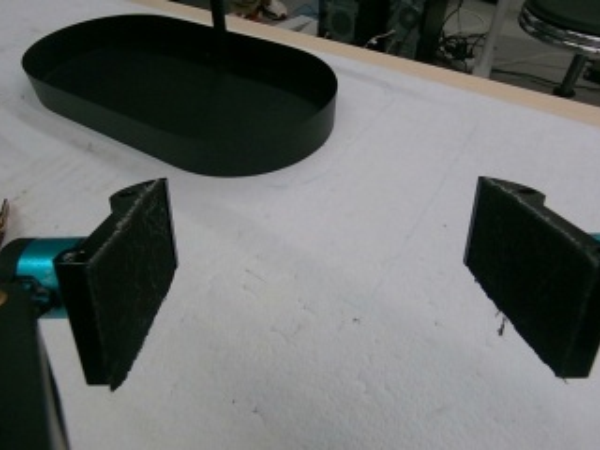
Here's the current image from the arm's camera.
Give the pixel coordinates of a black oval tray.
267,156
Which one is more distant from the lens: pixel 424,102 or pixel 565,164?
pixel 424,102
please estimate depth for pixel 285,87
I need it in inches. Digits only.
14.4
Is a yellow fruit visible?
no
